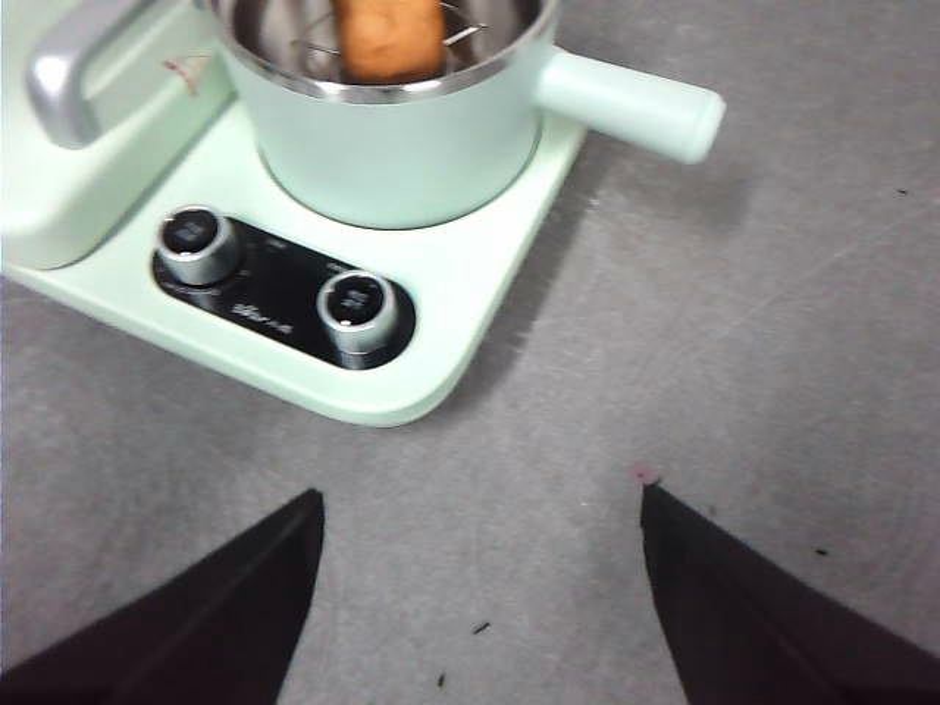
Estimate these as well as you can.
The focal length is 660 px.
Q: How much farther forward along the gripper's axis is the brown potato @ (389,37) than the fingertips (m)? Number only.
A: 0.223
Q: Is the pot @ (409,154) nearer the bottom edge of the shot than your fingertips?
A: No.
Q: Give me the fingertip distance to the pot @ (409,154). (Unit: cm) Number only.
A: 20.3
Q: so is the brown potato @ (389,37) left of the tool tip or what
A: Yes.
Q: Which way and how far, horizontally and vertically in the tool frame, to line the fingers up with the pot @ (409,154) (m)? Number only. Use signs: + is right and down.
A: [-0.032, -0.047]
